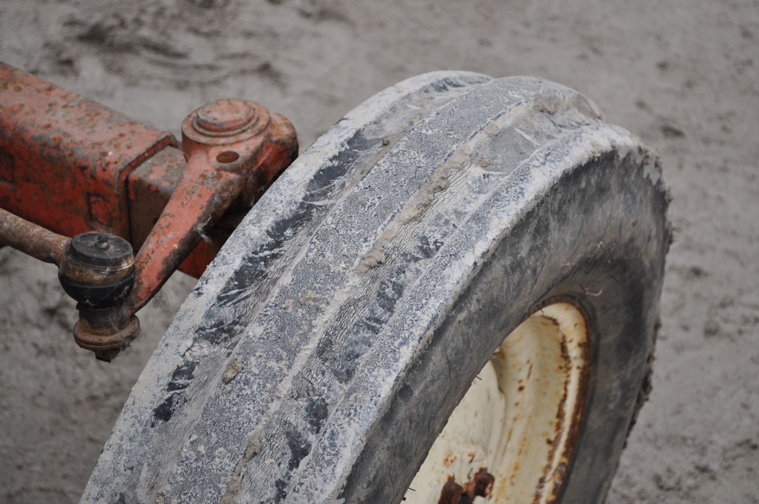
**Question:** Find the distance between the spot at (579,386) and the camera. (in millimetres)
**Answer:** 1039 millimetres

**Question:** What's the spatial distance between the ball joint located at (101,291) and the spot at (579,386)? (in millimetres)
**Answer:** 475 millimetres

**Question:** How far into the scene is the ball joint located at (101,291), counting from the camera? (in millimetres)
**Answer:** 768 millimetres

**Question:** how far away is the spot at (232,156) from the camera in this shot
(in millimetres)
**Answer:** 869 millimetres

**Question:** Depth of the spot at (286,311) from the viewer? (in millimetres)
**Answer:** 737 millimetres

